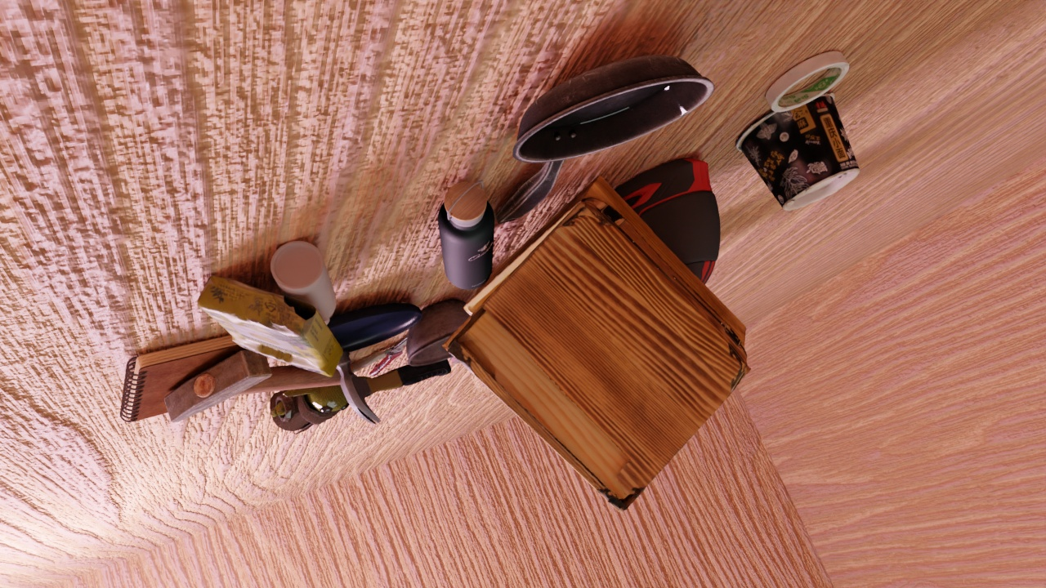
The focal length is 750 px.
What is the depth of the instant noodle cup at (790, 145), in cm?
98.7
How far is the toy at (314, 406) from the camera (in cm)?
125.4
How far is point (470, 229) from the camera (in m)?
0.811
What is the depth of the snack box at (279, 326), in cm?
82.6
